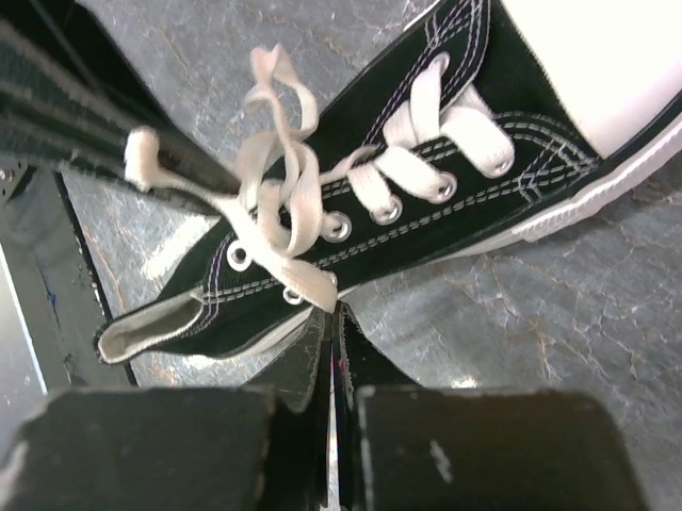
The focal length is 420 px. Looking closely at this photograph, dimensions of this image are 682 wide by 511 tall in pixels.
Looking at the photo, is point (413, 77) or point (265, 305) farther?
point (265, 305)

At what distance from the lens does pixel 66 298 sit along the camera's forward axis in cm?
33.9

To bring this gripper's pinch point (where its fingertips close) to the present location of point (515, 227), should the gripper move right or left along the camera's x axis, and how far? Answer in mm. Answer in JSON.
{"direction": "right", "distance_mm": 57}

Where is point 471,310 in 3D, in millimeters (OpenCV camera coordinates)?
(54, 22, 169)

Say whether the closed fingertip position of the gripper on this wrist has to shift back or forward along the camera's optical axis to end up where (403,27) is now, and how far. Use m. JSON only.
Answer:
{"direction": "forward", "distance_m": 0.029}

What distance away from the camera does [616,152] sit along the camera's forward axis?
110mm

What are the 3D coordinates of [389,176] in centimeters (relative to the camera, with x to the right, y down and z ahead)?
(1.4, -2.3, 11.9)

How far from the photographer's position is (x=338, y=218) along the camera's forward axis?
0.12 m

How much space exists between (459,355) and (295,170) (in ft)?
0.33

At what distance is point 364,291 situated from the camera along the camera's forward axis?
0.19m

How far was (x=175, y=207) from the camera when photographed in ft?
0.38

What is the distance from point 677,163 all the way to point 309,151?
0.12 metres

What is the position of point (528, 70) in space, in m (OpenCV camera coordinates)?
(0.051, -0.050, 0.111)

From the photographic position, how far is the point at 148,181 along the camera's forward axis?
9.8 centimetres

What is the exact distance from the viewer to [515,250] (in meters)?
0.16

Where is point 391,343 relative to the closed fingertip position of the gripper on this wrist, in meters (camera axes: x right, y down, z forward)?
(0.026, 0.018, 0.039)

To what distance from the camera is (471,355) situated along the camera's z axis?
169mm

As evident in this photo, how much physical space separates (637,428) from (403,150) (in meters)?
0.12

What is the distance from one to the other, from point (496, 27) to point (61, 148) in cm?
11.8

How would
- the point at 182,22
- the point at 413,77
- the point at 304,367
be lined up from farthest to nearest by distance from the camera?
1. the point at 182,22
2. the point at 413,77
3. the point at 304,367

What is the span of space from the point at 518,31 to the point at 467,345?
11.4 centimetres

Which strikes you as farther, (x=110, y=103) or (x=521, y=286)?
(x=521, y=286)

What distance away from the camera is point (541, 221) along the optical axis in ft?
0.42

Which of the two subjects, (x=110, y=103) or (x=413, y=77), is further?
(x=413, y=77)

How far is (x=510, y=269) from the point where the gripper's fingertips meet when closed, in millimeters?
71

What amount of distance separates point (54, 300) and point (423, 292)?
32.4cm

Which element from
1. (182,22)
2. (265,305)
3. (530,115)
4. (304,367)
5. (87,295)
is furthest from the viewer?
(87,295)
